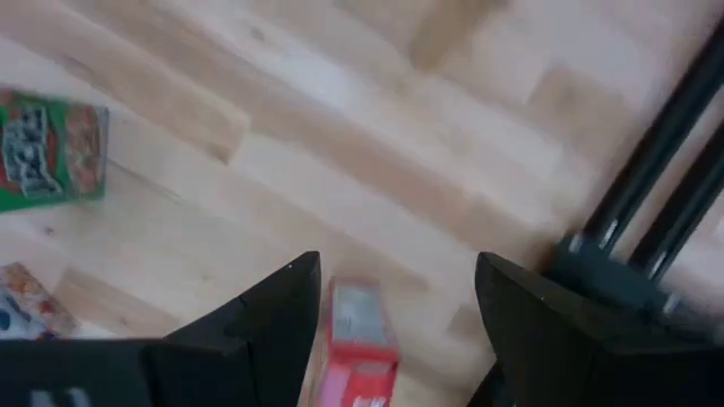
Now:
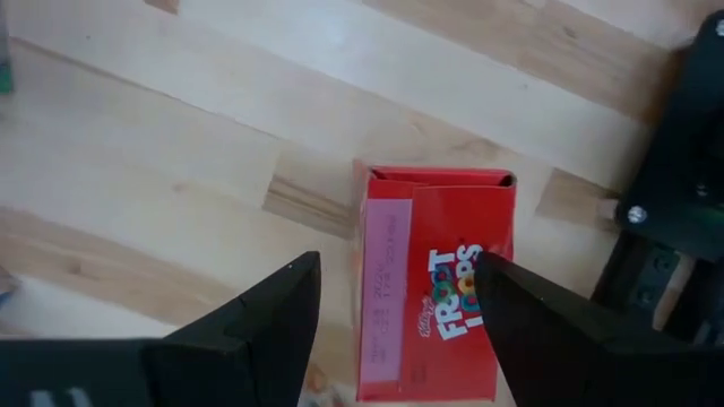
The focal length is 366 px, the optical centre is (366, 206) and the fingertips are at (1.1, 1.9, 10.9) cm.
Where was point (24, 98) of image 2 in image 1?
[109, 201]
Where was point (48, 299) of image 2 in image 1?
[94, 335]
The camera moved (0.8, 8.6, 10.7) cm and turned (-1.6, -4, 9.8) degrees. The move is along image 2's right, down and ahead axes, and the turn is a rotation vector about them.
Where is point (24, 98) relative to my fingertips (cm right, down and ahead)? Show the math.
Match in image 1: (109, 201)
Lens distortion: small
With the camera's turn undone = (109, 201) rotated by (1.6, 4, -9.8) degrees = (147, 231)
Parallax in y = 231 − 98 = 133 px
Pixels from centre = 231 − 206 = 25 px
Depth = (focal length × move down − pixels from centre × move ahead) / parallax = (366 × 8.6 − 25 × 10.7) / 133 = (3147.6 − 267.5) / 133 = 2880.1 / 133 = 21.7 cm
Right of the camera ≈ -20.5 cm
Down from the camera ≈ -6.5 cm
From the fingertips = (right, down, depth) − fingertips = (-20.5, -6.5, 21.7) − (1.1, 1.9, 10.9) = (-21.6, -8.4, 10.8) cm
Between the fingers? no
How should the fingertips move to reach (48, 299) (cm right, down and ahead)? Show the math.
Match in image 1: (94, 335)
Lens distortion: small
With the camera's turn undone = (94, 335) rotated by (1.6, 4, -9.8) degrees = (157, 358)
Parallax in x = 157 − 48 = 109 px
Pixels from centre = 157 − 366 = -209 px
Depth = (focal length × move right − pixels from centre × move ahead) / parallax = (366 × 0.8 − (-209) × 10.7) / 109 = (292.8 − (-2236.3)) / 109 = 2529.1 / 109 = 23.2 cm
Right of the camera ≈ -20.4 cm
Down from the camera ≈ 5.9 cm
From the fingertips = (right, down, depth) − fingertips = (-20.4, 5.9, 23.2) − (1.1, 1.9, 10.9) = (-21.5, 4.0, 12.3) cm
Between the fingers? no
